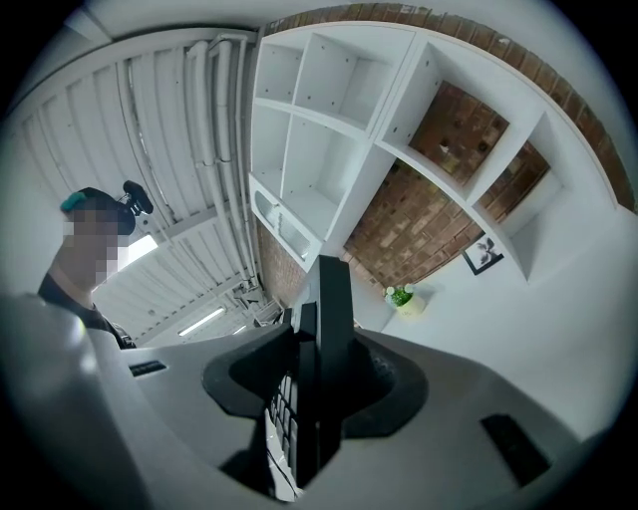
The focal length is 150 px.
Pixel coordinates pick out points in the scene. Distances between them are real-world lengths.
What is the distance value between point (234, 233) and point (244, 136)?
4.601 feet

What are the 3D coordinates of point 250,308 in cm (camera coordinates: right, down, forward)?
(-186.8, 151.7, 377.4)

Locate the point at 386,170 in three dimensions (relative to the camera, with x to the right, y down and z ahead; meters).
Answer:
(0.255, -0.312, 0.503)

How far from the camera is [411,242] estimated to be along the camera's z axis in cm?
65.4

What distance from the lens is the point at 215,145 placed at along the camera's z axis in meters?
1.07

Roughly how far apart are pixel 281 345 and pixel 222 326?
19.927 ft

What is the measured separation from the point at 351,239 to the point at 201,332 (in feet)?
17.93

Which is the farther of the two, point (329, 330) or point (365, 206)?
point (365, 206)

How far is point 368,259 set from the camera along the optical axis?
2.961 ft

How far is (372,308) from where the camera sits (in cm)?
81.0

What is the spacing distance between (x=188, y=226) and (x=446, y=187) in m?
2.25

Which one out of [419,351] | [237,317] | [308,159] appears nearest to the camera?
[419,351]

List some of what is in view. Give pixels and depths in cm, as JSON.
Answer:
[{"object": "keyboard", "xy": [333, 299], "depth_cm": 9.8}]

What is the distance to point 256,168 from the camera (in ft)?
2.58

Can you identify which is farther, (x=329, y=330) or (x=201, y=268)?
(x=201, y=268)

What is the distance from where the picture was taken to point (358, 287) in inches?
34.21

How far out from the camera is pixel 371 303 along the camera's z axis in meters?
0.83

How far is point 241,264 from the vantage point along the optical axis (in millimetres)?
2417
